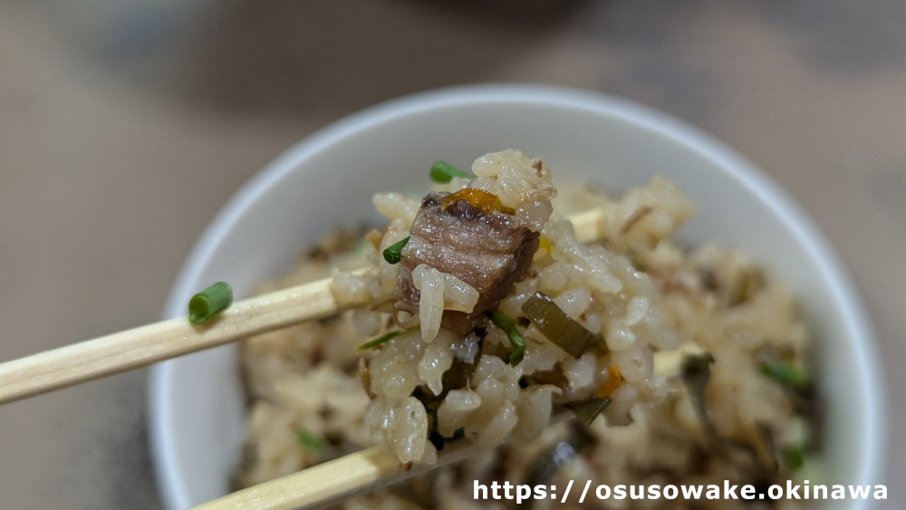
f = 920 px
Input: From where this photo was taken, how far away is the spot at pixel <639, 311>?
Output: Maybe 113 mm.
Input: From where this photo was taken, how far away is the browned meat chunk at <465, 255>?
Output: Maybe 104 mm.
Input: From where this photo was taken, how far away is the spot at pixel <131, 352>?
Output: Maybe 109 mm.
